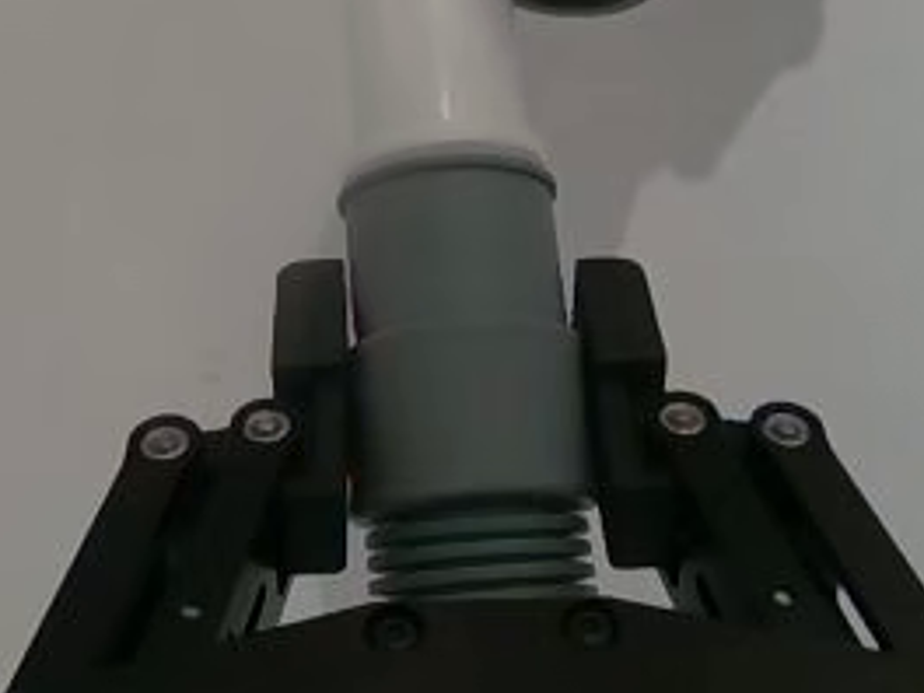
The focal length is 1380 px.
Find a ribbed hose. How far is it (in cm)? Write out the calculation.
Pixel: (474, 551)
Edges: (369, 553), (589, 548)
Size in pixels = sqrt((589 - 369)^2 + (553 - 548)^2) = 220 px
Real size ≈ 2.2 cm
Depth = focal length * real size / size in pixels = 1380 * 2.2 / 220 = 13.8 cm
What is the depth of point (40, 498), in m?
0.24
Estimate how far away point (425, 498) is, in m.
0.14
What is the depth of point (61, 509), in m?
0.24
